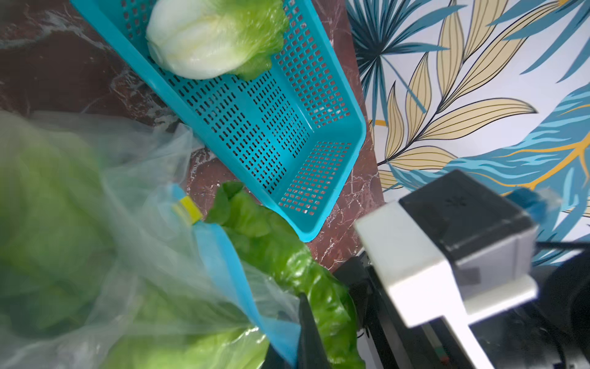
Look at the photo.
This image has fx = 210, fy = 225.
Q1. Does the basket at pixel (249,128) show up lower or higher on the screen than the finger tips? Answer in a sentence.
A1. In the camera image, the basket at pixel (249,128) appears higher than the finger tips.

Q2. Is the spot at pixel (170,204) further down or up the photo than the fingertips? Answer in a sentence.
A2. The spot at pixel (170,204) is further up in the photo.

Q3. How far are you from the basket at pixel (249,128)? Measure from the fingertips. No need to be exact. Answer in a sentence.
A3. Right now, the basket at pixel (249,128) is 31 cm from the gripper tips.

